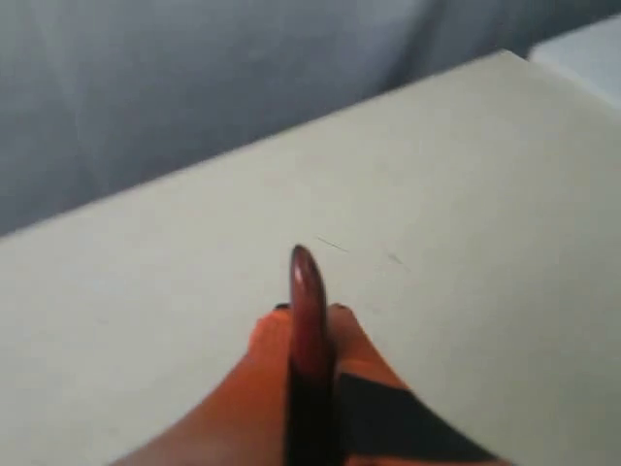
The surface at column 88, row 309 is 0.0 cm above the table.
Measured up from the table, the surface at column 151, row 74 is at 2.8 cm.
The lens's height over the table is 32.0 cm.
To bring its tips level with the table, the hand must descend 21.1 cm.
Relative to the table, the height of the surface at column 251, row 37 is 4.6 cm.
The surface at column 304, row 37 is 3.3 cm above the table.
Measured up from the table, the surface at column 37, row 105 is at 2.0 cm.
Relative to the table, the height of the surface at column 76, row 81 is 3.7 cm.
